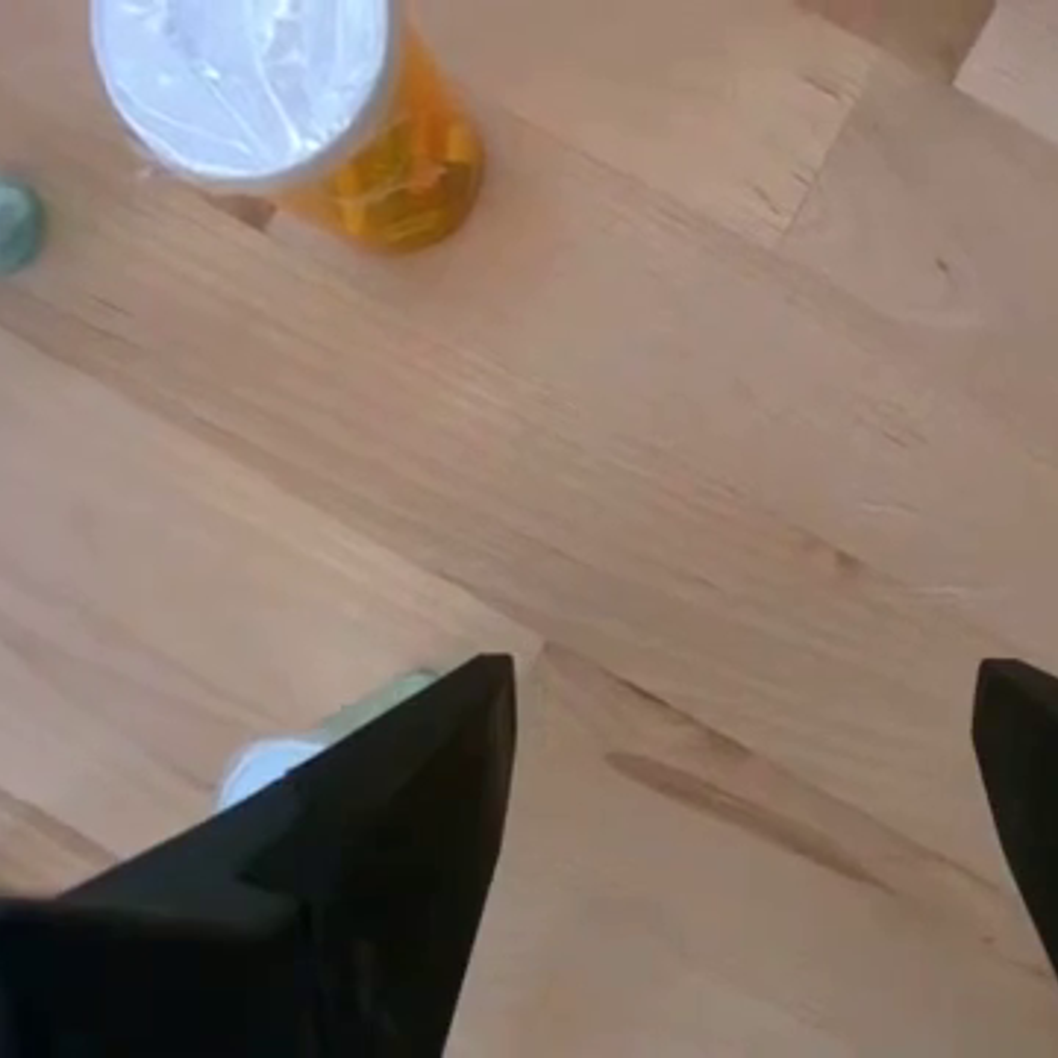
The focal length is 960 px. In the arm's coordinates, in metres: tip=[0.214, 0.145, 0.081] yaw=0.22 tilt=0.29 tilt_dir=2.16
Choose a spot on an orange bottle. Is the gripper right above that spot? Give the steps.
Orange bottle: pixel (280, 98)
Going straight down, the gripper lands at: (763, 578)
Gap right in the image ≈ -0.070 m
Gap up in the image ≈ 0.078 m
Image right, in the arm's axes = (cos(yaw), sin(yaw)) = (cos(0.22), sin(0.22)) = (0.976, 0.218)
Image up, in the arm's axes = (-sin(yaw), cos(yaw)) = (-0.218, 0.976)
Move = gap right × image right + gap up × image up = -0.070 × (0.976, 0.218) + 0.078 × (-0.218, 0.976) = (-0.085, 0.061) m
Target = tip + move = (0.214, 0.145) + (-0.085, 0.061) = (0.129, 0.206) m
Distance to move = √((-0.085)² + 0.061²) = 0.105 m
Lined up (within 0.02 m)? 0.105 ≥ 0.02, so no
